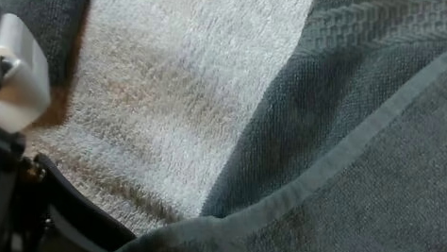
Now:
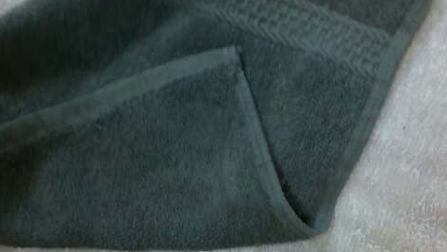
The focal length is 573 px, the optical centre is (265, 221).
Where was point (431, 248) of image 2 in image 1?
out of view
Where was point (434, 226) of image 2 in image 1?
out of view
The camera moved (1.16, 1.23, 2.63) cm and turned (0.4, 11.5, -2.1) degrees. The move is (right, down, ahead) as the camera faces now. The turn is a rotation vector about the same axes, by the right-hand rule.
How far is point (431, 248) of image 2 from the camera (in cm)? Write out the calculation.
Match in image 1: out of view, so can't triangulate
Estimated depth ≈ 26.8 cm
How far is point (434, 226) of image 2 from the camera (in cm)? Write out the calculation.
Match in image 1: out of view, so can't triangulate
Estimated depth ≈ 26.9 cm
